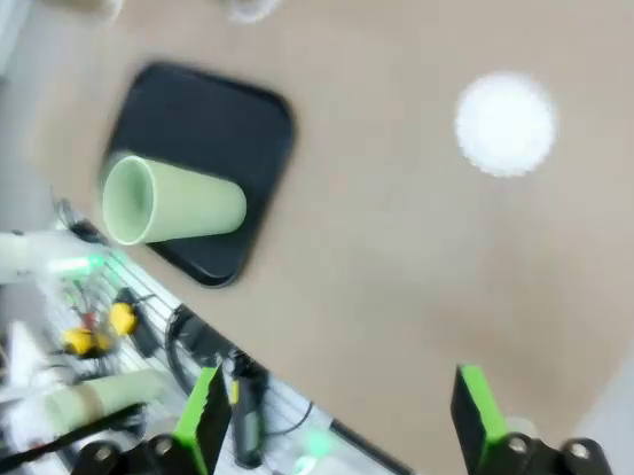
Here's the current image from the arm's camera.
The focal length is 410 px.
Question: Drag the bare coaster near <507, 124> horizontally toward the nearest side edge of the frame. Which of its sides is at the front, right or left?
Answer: right

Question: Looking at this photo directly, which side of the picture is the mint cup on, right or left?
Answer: left

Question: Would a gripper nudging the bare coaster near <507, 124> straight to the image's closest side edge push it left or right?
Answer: right

